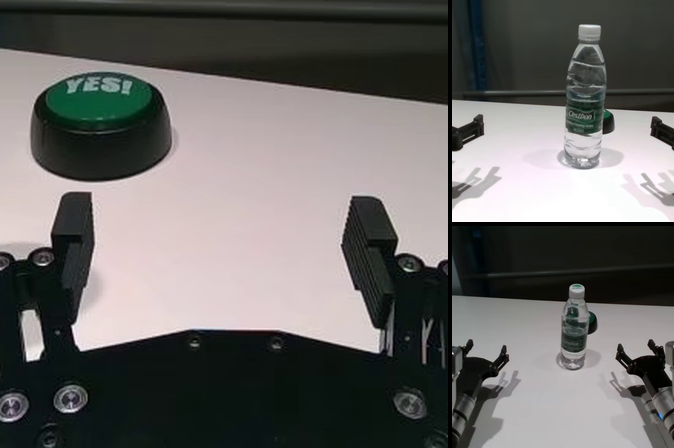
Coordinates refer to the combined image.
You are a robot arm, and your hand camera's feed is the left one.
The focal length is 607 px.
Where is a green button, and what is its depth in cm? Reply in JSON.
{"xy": [101, 126], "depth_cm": 34.0}
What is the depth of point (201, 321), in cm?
26.0
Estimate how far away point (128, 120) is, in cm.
34.5
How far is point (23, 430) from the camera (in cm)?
9.8
